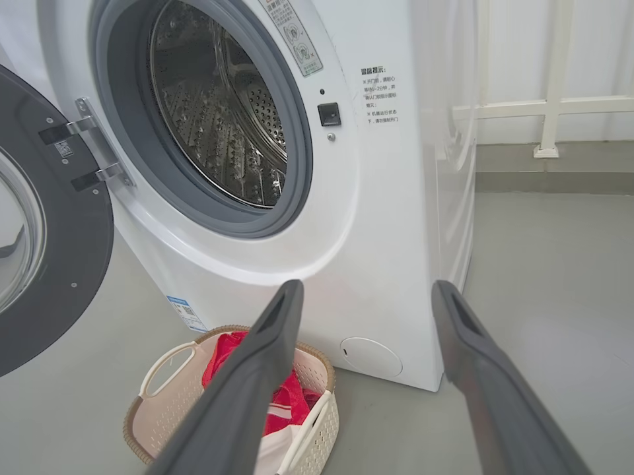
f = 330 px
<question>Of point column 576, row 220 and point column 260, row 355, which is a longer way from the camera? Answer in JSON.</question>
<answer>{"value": "point column 576, row 220"}</answer>
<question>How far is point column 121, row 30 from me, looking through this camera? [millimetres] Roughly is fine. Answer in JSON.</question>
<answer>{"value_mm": 440}</answer>
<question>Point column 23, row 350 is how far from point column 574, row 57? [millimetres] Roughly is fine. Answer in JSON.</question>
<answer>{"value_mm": 1487}</answer>
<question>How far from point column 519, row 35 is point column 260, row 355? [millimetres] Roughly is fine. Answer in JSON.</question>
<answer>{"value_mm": 1299}</answer>
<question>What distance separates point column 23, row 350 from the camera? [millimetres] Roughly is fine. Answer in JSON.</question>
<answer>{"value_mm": 504}</answer>
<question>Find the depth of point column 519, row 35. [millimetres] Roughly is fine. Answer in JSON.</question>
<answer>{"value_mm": 982}</answer>
